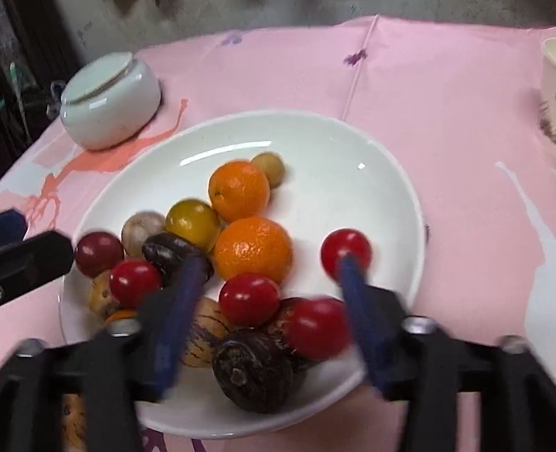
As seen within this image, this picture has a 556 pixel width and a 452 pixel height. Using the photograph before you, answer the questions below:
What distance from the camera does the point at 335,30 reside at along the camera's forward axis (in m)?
0.415

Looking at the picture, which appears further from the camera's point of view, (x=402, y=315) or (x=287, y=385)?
(x=287, y=385)

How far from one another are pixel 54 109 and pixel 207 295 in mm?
1096

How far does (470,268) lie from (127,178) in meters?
0.282

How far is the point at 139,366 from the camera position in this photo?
7.2 cm

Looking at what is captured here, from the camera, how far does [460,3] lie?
633mm

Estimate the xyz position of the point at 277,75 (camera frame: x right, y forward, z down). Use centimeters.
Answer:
(-0.1, 36.5, -17.4)

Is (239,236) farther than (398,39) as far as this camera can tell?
No

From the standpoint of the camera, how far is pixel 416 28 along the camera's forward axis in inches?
14.58

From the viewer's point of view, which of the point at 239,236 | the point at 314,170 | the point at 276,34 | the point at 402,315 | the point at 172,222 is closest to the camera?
the point at 402,315

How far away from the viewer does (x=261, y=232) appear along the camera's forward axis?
7.36 inches

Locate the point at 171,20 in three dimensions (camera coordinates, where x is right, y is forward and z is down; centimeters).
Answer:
(-36.6, 94.1, -68.2)

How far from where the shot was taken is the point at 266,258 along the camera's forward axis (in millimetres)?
181

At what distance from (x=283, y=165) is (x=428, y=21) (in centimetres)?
77.8

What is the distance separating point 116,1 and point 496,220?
131.4cm

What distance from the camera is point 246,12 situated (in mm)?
857

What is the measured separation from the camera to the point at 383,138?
268mm

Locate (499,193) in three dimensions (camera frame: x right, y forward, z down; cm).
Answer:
(16.3, 20.9, -1.8)

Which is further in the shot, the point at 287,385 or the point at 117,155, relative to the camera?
the point at 117,155

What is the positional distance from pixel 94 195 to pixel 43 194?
0.103m

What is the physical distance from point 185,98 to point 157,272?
271 mm

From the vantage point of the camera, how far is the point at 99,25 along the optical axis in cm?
102.7

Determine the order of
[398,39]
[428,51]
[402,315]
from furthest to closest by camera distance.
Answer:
[398,39] → [428,51] → [402,315]
